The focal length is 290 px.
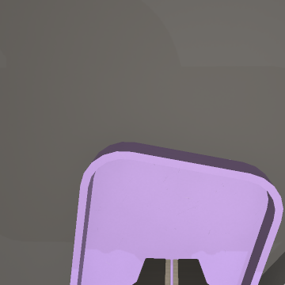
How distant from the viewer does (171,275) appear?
5.03 inches

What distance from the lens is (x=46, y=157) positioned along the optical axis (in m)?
0.119

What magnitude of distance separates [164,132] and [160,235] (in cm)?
4.5

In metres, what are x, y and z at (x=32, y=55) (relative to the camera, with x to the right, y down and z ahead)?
(-0.039, -0.032, 0.106)

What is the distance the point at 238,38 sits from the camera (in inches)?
3.83

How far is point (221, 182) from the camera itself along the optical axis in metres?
0.111

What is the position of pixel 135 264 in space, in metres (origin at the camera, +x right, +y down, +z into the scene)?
(-0.003, 0.054, 0.128)

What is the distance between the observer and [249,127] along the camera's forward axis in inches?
4.20

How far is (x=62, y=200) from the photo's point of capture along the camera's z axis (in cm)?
12.4

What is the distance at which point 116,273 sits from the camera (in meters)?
0.130

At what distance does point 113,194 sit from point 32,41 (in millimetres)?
65

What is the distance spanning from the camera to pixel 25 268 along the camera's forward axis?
138 millimetres

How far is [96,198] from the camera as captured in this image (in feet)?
0.390

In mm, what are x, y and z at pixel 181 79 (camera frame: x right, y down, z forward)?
(14, -23, 104)
